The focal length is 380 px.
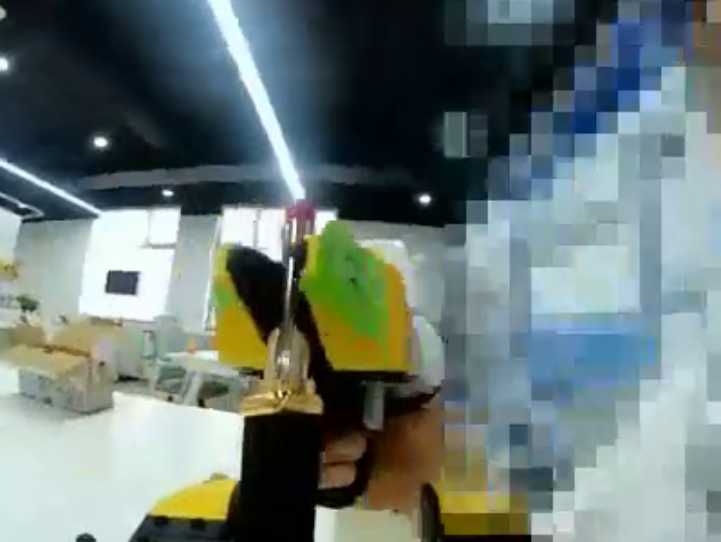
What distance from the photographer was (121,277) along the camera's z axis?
4786mm

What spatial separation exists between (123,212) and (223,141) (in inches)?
103.26

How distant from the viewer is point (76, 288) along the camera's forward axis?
179.83 inches

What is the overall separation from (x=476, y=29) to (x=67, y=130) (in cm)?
397.5

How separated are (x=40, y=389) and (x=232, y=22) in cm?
200.7

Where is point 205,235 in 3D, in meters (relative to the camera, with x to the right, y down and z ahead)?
(-2.190, -0.525, 5.080)

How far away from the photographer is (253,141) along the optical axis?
12.301ft

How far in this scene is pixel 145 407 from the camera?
30.85 inches

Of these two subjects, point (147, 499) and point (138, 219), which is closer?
point (147, 499)

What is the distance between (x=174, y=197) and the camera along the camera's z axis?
500.0 cm

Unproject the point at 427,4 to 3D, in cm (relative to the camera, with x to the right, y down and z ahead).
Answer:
(45.8, -171.9, 198.9)

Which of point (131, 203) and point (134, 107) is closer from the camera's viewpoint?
point (134, 107)

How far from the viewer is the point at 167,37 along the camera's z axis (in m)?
2.132

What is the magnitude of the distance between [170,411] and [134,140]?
376.9 centimetres

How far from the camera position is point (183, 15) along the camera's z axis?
77.32 inches

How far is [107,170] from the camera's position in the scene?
4.016m

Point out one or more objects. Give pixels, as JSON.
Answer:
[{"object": "black lipstick", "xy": [280, 468]}]

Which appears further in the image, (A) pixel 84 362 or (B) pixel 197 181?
(B) pixel 197 181
